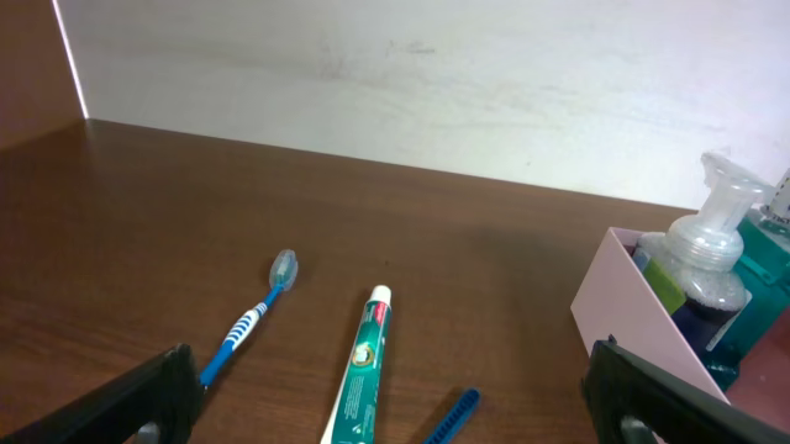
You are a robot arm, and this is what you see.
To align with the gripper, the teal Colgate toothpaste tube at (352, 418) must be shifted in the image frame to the right.
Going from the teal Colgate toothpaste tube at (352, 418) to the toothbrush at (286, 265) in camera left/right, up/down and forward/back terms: 6.9 centimeters left, 8.3 centimeters up and 10.7 centimeters forward.
